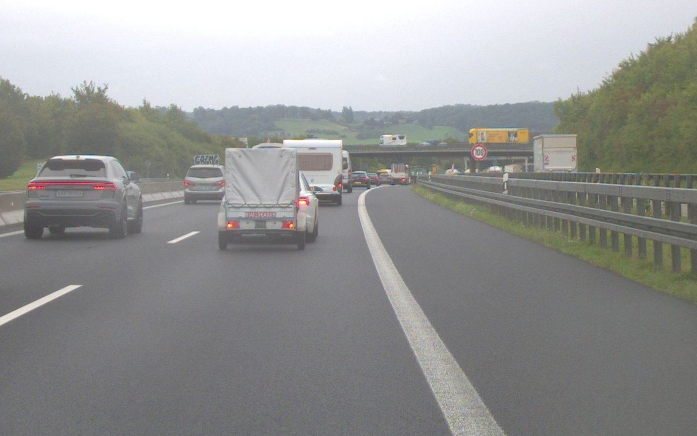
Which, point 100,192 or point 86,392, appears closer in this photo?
point 86,392

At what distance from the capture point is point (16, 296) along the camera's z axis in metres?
19.3

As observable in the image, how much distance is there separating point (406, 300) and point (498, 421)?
879 centimetres

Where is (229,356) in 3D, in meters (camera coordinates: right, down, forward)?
(-0.93, 1.08, 13.47)

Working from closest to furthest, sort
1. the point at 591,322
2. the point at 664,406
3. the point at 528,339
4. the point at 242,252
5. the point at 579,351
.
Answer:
the point at 664,406 → the point at 579,351 → the point at 528,339 → the point at 591,322 → the point at 242,252

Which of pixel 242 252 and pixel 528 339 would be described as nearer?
pixel 528 339

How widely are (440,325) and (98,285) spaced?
20.7 feet

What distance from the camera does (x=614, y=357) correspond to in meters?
13.8

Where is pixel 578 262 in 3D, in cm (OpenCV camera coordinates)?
(353, 68, 2642)

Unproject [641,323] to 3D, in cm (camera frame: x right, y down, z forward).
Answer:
(280, 100, 1643)

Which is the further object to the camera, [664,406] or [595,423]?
[664,406]

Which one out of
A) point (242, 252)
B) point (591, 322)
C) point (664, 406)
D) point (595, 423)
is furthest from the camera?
point (242, 252)

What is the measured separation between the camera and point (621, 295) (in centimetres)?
2002

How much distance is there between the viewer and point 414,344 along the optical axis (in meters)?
14.4

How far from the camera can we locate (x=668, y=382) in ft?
40.2

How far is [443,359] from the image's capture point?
13.4 metres

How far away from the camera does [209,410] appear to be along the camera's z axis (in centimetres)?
1051

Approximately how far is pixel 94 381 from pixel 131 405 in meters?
1.17

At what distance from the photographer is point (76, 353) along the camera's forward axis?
45.2 feet

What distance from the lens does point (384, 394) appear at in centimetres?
1139

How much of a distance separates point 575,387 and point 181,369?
303 centimetres

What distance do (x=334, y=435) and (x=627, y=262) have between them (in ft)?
55.0

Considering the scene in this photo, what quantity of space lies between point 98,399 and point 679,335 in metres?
6.28
